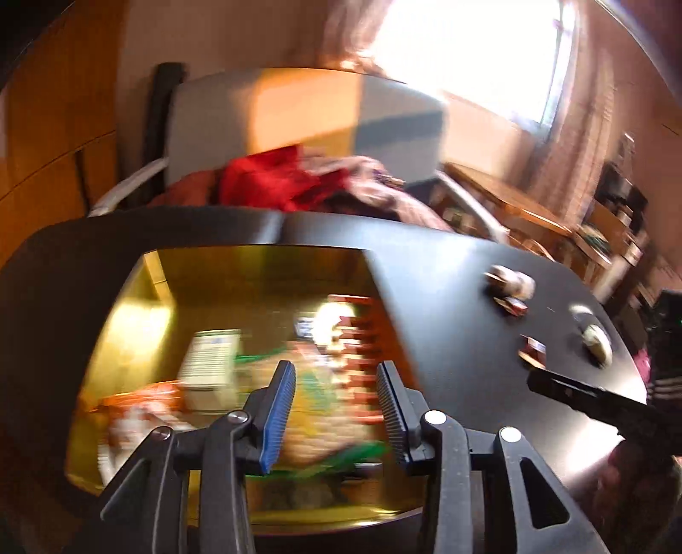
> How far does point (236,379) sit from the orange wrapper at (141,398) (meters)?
0.075
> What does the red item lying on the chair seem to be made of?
Cloth or fabric
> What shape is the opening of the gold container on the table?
It is roughly rectangular.
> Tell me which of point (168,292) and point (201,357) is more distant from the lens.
point (168,292)
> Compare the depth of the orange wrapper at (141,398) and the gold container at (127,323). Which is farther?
gold container
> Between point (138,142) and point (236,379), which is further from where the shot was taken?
point (138,142)
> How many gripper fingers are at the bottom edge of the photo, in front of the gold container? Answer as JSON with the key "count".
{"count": 2}
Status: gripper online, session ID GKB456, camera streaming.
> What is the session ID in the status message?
The session ID is GKB456.
